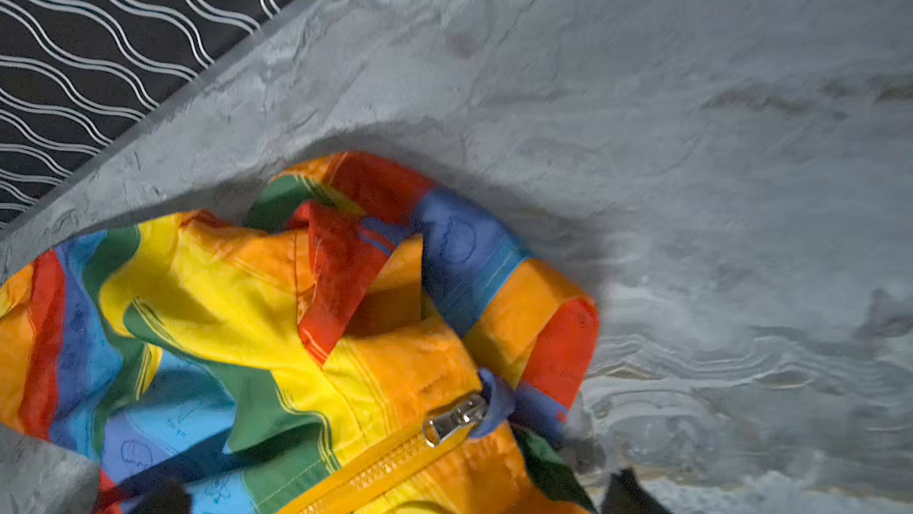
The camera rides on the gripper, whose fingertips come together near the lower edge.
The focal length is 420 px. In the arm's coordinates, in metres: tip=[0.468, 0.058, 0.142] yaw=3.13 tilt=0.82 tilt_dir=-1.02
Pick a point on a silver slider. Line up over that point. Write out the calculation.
Silver slider: at (455, 417)
Going straight down, the gripper lands at: (504, 432)
Error right in the picture ≈ -0.016 m
Error up in the picture ≈ 0.007 m
Picture right, in the arm's axes = (cos(yaw), sin(yaw)) = (cos(3.13), sin(3.13)) = (-1.000, 0.012)
Picture up, in the arm's axes = (-sin(yaw), cos(yaw)) = (-0.012, -1.000)
Move = error right × picture right + error up × picture up = -0.016 × (-1.000, 0.012) + 0.007 × (-0.012, -1.000) = (0.016, -0.007) m
New position = tip + move = (0.468, 0.058) + (0.016, -0.007) = (0.484, 0.051) m
Length of the move = √(0.016² + (-0.007)²) = 0.017 m
Already lined up (within 0.02 m)? 0.017 < 0.02, so yes
